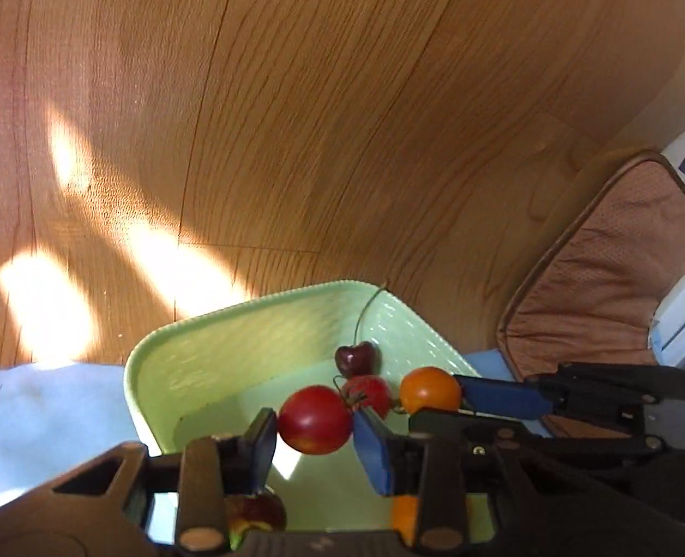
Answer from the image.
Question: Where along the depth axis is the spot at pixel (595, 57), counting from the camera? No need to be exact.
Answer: Around 181 millimetres.

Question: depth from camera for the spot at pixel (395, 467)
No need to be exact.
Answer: Around 103 millimetres.

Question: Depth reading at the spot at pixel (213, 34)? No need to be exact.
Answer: Around 144 millimetres.

